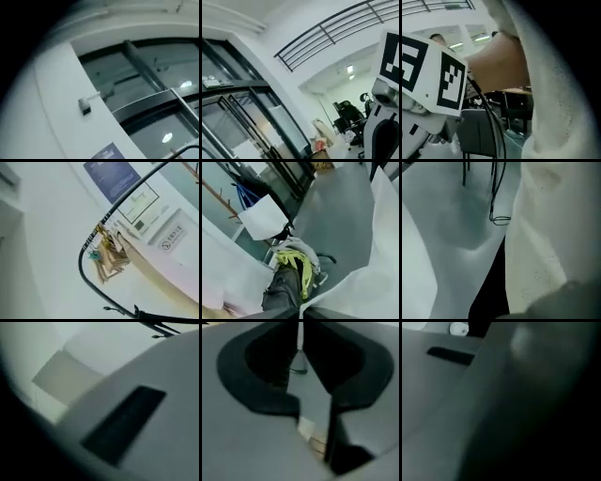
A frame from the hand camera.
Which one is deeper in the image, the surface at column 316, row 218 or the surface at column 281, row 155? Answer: surface at column 281, row 155
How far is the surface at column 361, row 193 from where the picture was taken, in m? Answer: 2.01
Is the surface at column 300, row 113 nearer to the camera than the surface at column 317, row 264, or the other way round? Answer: surface at column 317, row 264
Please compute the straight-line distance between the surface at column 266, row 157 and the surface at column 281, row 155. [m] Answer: 0.44
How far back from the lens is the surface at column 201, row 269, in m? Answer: 1.06
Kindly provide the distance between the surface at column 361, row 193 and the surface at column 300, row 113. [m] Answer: 2.98
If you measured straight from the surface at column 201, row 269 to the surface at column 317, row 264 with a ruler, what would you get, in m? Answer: 1.03
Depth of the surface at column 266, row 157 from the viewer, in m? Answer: 2.28
